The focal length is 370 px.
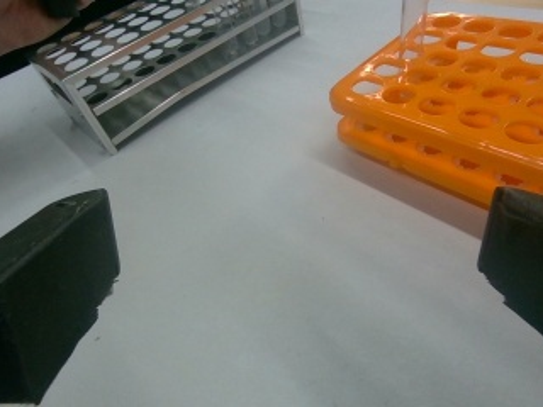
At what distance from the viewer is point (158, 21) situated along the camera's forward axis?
0.31 m

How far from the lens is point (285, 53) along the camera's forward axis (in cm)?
38.1

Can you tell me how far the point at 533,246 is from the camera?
0.234 feet

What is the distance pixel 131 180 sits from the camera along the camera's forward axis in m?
0.29

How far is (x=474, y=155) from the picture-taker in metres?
0.18

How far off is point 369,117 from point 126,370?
188 millimetres

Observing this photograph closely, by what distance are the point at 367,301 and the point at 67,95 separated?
0.891 feet

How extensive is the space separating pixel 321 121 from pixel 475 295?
170 millimetres

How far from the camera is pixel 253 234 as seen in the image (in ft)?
0.74

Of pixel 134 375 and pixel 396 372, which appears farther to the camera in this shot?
pixel 134 375

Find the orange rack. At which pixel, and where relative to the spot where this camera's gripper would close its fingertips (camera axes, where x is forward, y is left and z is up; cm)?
(504, 119), offset (6.5, -10.4, 4.7)

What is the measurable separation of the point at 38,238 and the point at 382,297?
155 mm

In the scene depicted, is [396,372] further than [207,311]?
No

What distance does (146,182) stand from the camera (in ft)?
0.93

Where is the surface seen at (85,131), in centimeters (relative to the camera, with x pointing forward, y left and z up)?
(34.7, 17.5, 6.8)

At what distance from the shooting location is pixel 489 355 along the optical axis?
0.15 meters

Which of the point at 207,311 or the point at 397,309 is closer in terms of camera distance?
the point at 397,309

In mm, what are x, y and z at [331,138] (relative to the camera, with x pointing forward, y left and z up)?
(273, -45, 48)
